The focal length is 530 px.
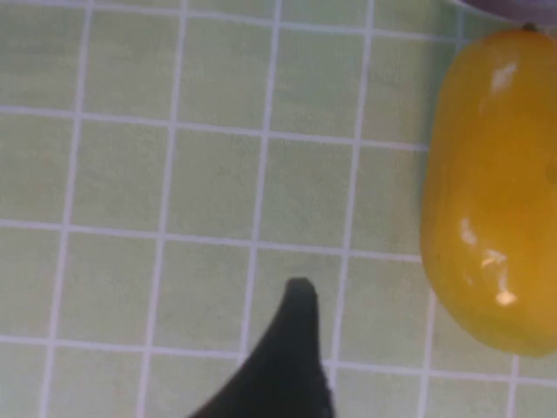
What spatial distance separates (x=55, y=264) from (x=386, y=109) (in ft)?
0.533

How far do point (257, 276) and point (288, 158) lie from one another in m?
0.055

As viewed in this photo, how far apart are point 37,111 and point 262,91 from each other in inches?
3.86

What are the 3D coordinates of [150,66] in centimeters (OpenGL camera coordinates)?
(-5.6, 6.8, -23.6)

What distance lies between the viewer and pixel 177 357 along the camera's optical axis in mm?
233

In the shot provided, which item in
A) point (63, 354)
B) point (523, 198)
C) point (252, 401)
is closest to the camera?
point (252, 401)

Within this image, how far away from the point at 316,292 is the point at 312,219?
0.033m

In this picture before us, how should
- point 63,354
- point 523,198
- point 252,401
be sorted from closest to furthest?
point 252,401
point 523,198
point 63,354

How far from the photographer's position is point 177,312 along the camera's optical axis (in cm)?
23.3

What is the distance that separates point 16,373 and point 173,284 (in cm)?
7.6

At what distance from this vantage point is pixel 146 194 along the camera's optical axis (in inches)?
9.20

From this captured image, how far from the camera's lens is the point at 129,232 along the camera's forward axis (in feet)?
0.764

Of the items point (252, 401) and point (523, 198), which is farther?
point (523, 198)

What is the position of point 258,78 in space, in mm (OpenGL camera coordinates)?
(-8, 64, -239)

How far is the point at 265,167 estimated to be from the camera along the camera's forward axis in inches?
9.37

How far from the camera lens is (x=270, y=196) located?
0.238 meters

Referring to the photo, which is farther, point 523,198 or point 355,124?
point 355,124

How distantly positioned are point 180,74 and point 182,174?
4.5 cm

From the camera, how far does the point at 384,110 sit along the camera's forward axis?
0.795 feet

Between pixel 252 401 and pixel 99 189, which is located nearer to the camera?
pixel 252 401

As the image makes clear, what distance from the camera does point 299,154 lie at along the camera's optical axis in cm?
24.0

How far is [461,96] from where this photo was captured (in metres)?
0.204

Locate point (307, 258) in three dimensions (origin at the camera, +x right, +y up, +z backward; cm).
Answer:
(1.4, -1.7, -23.8)
